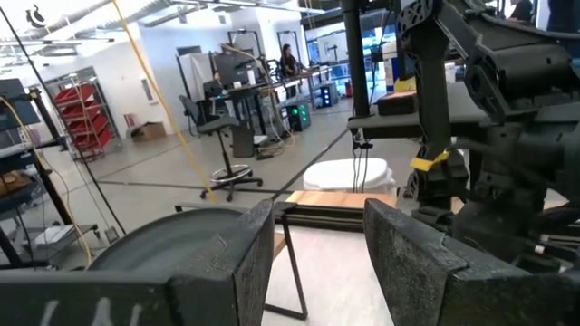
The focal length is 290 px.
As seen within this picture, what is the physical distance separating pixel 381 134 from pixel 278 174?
7.840 ft

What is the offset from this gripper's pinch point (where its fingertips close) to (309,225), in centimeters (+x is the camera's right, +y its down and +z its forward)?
(2.8, 11.5, 55.7)

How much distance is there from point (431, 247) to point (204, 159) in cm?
433.1

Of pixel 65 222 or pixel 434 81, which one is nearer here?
pixel 434 81

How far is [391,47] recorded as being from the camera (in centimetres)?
98.1

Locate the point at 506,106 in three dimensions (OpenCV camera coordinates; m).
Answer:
(0.194, -0.054, 0.263)

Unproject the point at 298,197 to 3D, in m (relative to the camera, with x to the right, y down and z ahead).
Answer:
(0.017, 0.087, 0.800)

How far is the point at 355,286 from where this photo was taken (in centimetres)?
47.2

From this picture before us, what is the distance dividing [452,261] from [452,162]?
1.662ft

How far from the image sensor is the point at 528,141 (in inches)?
9.49

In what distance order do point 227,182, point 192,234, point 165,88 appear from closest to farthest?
1. point 192,234
2. point 227,182
3. point 165,88

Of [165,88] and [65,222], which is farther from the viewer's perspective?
[165,88]

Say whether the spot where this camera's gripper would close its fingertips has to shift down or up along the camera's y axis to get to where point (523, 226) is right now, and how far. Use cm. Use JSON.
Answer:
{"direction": "down", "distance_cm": 3.9}

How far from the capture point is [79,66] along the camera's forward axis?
5.483m

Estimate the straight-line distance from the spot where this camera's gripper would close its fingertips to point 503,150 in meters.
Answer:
0.246

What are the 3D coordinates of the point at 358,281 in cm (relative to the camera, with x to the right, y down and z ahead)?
(10.9, 19.0, 48.2)

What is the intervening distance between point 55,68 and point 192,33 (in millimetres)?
2579

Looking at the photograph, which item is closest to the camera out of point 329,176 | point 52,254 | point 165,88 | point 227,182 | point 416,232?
point 416,232

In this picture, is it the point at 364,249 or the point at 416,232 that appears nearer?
the point at 416,232

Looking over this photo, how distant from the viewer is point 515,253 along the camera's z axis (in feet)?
0.886

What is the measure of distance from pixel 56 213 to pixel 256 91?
8.534 ft

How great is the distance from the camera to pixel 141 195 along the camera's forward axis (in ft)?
11.106

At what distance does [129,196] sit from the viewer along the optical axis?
346.7 centimetres

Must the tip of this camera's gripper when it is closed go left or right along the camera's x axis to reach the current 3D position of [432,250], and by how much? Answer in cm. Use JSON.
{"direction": "right", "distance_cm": 2.1}

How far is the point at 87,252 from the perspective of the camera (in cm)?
234.4

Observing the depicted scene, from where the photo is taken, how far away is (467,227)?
0.957ft

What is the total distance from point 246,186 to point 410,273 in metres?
3.128
